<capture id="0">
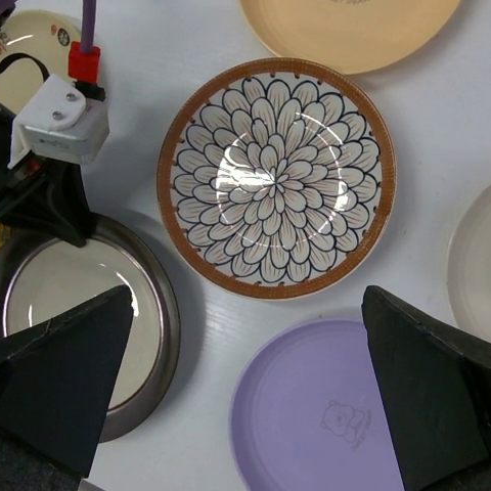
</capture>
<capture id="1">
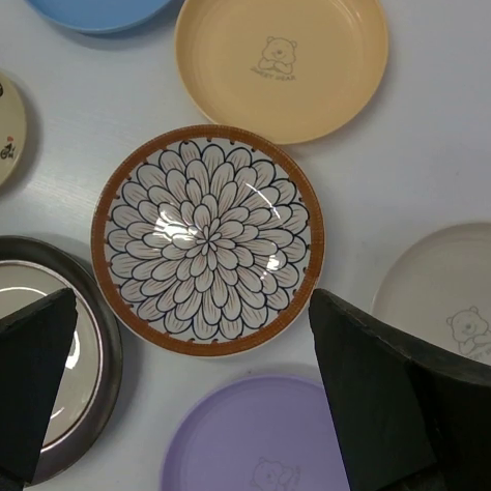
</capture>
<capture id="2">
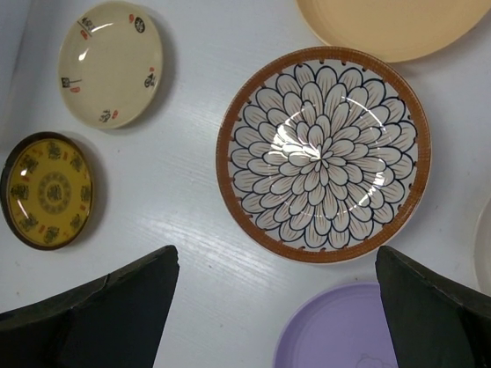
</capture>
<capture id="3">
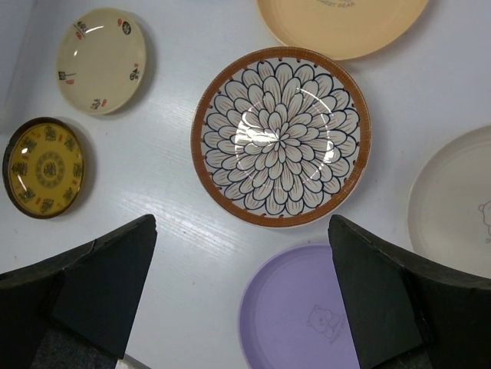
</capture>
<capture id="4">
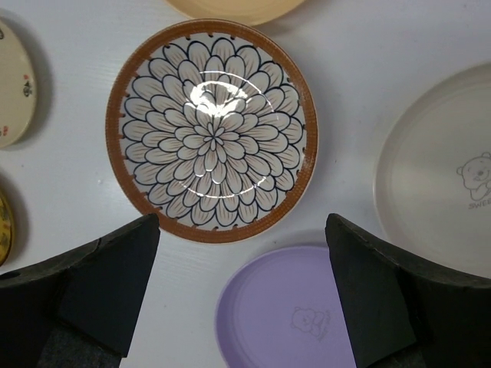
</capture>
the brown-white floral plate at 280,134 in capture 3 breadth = 0.203 m
